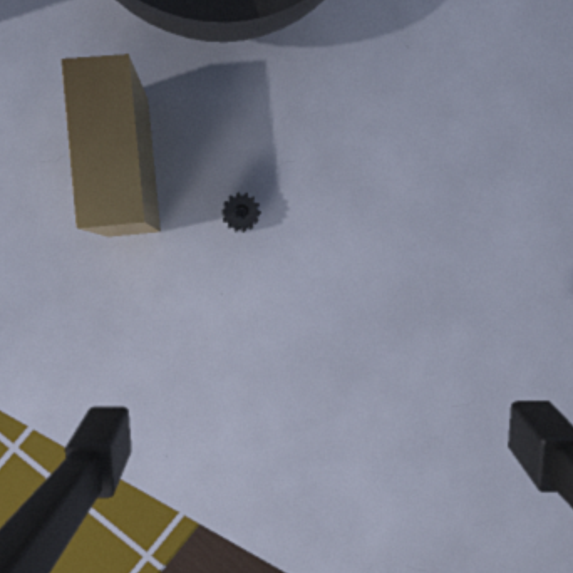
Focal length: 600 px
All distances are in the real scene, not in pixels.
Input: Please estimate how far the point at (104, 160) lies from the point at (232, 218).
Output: 8.2 cm.
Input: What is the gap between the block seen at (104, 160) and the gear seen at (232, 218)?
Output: 3.5 cm.
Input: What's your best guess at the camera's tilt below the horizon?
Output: 84°.
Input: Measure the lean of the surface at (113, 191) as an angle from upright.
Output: 90°.
